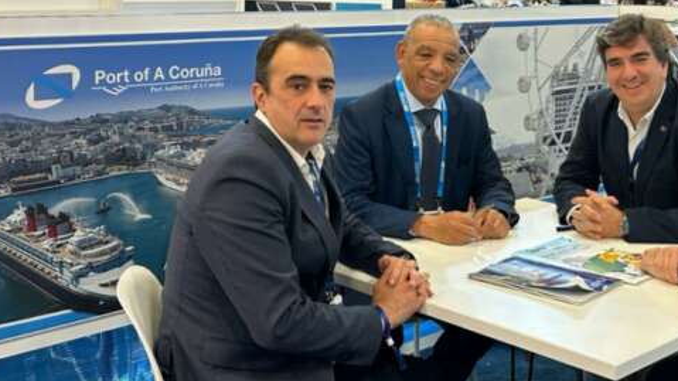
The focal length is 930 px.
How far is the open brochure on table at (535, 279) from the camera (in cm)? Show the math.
Endpoints: (470, 274), (619, 281)
True size: about 33.5 cm
Size in the image = sqrt((619 - 470)^2 + (281 - 274)^2) = 149 px
Depth = focal length * true size / size in the image = 930 * 33.5 / 149 = 209.1 cm
